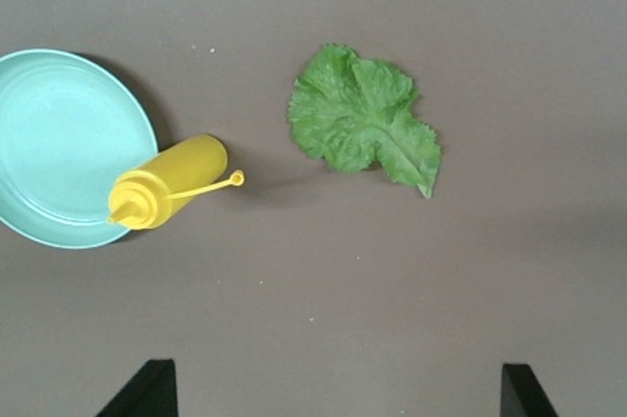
If a vertical line through the gripper splits the frame and I delete the piece holding the yellow squeeze bottle located at (150, 193), is it the left or right piece that gets deleted?
[A] left
[B] right
[A]
Of the yellow squeeze bottle located at (150, 193) or the green lettuce leaf, which would a left-moving sweep hit last?
[A] the green lettuce leaf
[B] the yellow squeeze bottle
[B]
If a loop walks image rows from top to bottom, which of the yellow squeeze bottle located at (150, 193) or the green lettuce leaf does it hit first?
[A] the green lettuce leaf
[B] the yellow squeeze bottle
[A]
Once the picture is rotated 180 degrees, which would have the smaller top-origin y pixel value, the yellow squeeze bottle located at (150, 193) or the green lettuce leaf?
[A] the green lettuce leaf
[B] the yellow squeeze bottle
[B]
